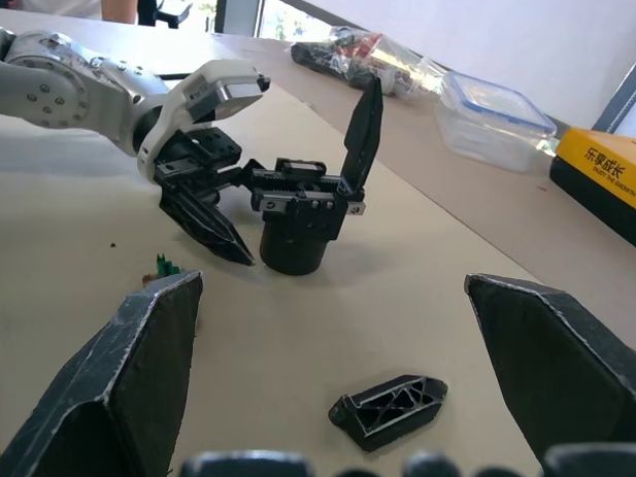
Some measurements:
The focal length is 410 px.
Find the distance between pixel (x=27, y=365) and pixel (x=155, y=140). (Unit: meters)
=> Roughly 0.156 meters
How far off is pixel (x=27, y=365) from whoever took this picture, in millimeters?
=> Roughly 184 millimeters
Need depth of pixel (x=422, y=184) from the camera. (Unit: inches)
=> Roughly 18.2 inches
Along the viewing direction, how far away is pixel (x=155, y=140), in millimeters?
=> Roughly 274 millimeters
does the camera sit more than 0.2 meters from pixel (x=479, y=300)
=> No
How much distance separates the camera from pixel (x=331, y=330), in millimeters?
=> Roughly 249 millimeters
